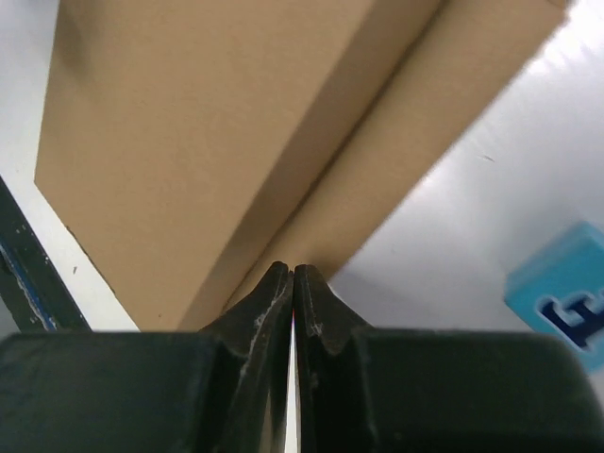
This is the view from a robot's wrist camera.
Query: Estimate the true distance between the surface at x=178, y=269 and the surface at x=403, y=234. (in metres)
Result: 0.094 metres
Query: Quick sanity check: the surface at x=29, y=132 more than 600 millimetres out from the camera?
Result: no
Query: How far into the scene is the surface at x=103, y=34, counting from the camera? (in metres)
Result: 0.146 metres
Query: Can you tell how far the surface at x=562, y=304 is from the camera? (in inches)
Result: 3.9 inches
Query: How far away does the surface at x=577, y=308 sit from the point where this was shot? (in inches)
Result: 3.9 inches
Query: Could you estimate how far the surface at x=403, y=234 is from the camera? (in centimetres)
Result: 13.8 centimetres
